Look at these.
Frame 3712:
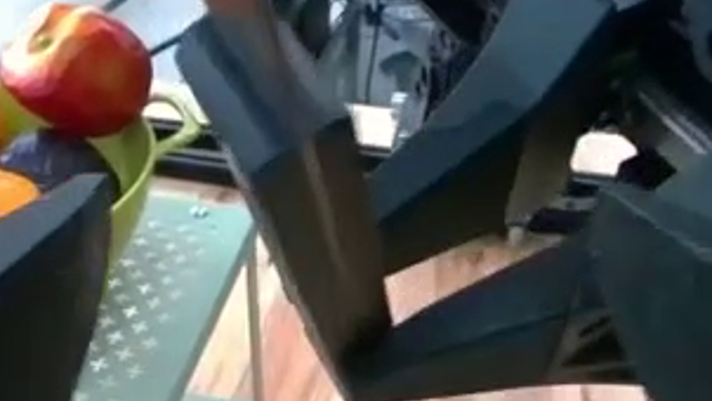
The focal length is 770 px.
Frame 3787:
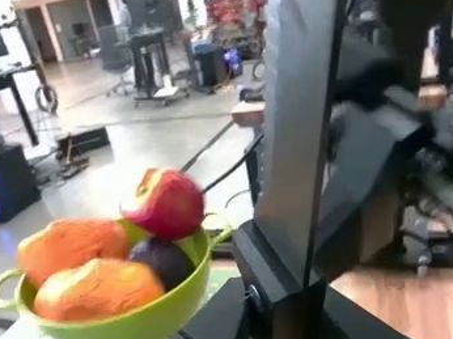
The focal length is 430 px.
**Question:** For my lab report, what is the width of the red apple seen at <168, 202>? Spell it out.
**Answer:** Six centimetres.

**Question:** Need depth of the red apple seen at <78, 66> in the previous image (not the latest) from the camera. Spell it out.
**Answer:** Thirty-three centimetres.

